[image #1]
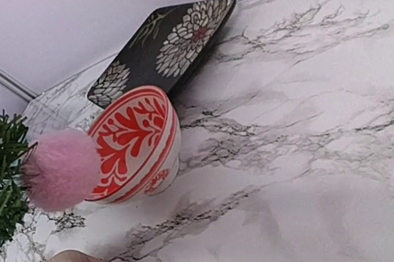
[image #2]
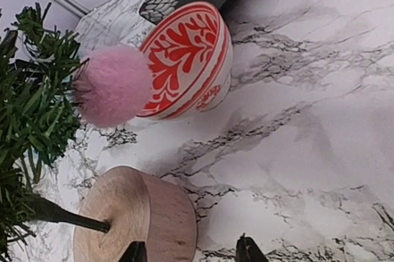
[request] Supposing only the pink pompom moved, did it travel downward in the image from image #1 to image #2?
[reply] no
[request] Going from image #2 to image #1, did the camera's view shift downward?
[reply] no
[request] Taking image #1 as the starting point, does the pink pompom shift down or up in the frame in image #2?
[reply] up
